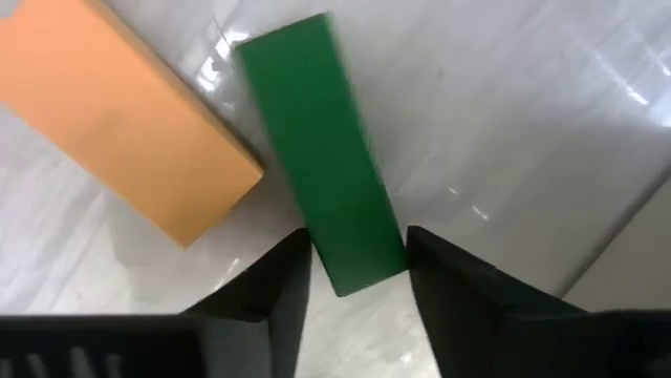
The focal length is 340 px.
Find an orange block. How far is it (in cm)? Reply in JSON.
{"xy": [116, 130], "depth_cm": 7.6}
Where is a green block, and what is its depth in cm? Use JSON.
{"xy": [320, 148], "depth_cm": 8.9}
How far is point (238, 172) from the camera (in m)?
0.08
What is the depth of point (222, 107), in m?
0.09
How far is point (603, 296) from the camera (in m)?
0.12
